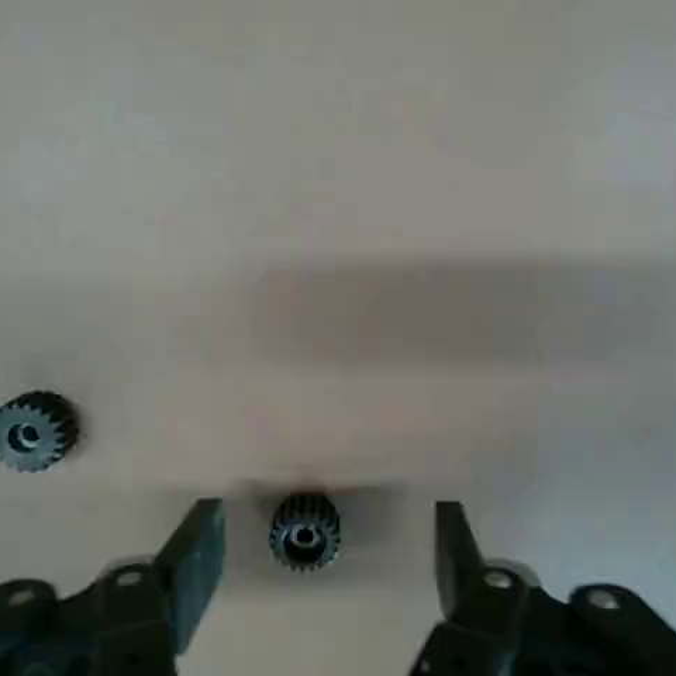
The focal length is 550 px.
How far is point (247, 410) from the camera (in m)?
0.16
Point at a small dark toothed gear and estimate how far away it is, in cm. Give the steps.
Position in the image: (34, 430)
Edges: (33, 392), (33, 471)
Size in the image = 471 - 392 = 79 px
Real size ~ 2.2 cm
Distance from the camera = focal length * real size / size in the image = 550 * 2.2 / 79 = 15.3 cm
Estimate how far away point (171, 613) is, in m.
0.11
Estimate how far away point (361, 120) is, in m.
0.15
